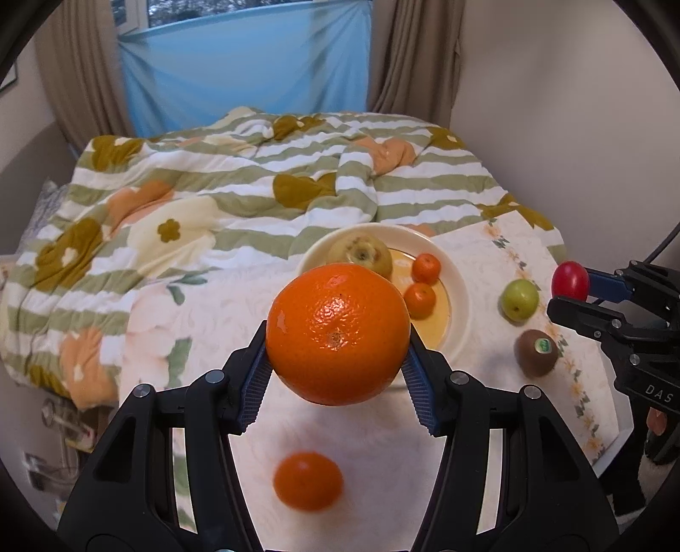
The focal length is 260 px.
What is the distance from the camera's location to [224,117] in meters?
0.994

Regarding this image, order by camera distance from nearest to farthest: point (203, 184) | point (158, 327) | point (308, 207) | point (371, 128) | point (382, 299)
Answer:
point (382, 299) → point (158, 327) → point (308, 207) → point (203, 184) → point (371, 128)

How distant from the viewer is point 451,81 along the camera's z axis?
1.028 metres

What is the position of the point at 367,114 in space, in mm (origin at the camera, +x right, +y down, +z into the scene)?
(139, -701, 1117)

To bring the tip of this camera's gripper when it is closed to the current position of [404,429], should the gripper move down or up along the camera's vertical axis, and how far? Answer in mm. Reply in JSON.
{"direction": "down", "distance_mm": 131}

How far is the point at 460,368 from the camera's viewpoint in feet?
0.818

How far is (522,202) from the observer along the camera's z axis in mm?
854

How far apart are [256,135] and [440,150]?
0.711 meters

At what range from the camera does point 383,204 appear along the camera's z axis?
71.0 cm

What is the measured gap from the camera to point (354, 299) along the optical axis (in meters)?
0.089

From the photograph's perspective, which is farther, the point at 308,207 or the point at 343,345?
the point at 308,207

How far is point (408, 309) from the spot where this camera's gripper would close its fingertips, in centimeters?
16.1

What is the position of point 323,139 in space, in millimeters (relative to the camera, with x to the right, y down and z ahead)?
(-56, -442, 894)

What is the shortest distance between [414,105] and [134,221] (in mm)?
1408

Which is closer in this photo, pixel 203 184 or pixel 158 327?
pixel 158 327

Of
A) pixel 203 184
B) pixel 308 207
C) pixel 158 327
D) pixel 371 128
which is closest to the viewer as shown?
pixel 158 327

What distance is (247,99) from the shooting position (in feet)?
3.703

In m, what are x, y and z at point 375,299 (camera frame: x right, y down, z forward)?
(0.013, 0.014, 0.092)

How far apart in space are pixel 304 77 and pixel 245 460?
4.884 ft

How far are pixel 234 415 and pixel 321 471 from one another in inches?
5.99

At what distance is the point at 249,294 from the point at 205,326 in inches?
2.63

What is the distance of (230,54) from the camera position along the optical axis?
2.993ft

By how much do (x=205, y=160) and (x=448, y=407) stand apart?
88.5 centimetres

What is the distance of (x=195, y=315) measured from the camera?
0.277 meters

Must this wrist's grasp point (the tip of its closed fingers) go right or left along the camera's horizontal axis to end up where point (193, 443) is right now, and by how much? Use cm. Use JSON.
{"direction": "left", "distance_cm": 3.5}

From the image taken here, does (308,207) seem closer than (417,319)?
No

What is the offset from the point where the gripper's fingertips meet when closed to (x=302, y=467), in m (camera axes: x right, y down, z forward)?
(-0.027, 0.127, 0.025)
